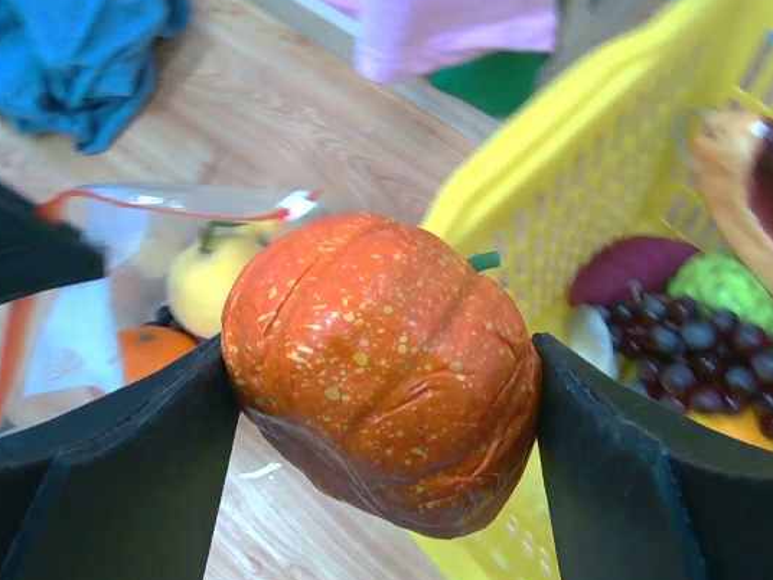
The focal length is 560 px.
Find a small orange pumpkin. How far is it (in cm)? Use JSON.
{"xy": [374, 335], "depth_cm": 10.9}
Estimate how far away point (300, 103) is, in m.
0.569
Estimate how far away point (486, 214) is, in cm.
25.2
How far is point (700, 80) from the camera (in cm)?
32.3
